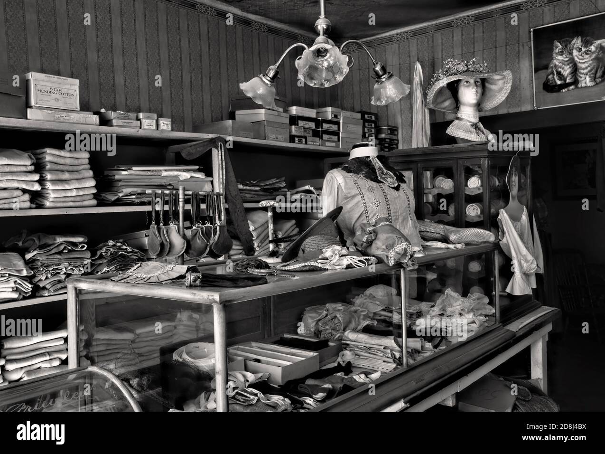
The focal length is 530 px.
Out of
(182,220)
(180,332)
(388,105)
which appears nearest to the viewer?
(180,332)

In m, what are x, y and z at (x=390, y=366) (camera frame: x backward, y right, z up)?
(-2.06, 0.34, -0.54)

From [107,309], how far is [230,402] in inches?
23.7

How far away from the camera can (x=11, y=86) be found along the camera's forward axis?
2.74 m

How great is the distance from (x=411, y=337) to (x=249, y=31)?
11.4 feet

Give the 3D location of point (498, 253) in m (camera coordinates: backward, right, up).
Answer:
(-3.27, 1.20, -0.16)

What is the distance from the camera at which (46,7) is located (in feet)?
11.1

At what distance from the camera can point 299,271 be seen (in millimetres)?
1917

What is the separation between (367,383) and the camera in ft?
6.12

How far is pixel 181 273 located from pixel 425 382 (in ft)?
3.28

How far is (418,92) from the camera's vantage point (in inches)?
192

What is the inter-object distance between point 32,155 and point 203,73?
5.60 ft

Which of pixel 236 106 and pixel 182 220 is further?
pixel 236 106

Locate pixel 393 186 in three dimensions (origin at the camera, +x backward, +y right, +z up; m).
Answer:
(-2.94, 0.50, 0.22)

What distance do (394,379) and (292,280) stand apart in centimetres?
63

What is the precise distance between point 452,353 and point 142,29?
3.14m

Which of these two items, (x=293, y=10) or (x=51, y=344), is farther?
(x=293, y=10)

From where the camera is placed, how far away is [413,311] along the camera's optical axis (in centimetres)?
231

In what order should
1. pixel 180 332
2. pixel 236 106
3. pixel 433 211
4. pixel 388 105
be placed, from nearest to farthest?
pixel 180 332
pixel 433 211
pixel 236 106
pixel 388 105

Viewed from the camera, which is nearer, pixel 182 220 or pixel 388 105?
pixel 182 220

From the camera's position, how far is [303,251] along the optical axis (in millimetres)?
2205

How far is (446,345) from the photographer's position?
2435mm

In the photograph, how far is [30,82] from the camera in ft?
9.38
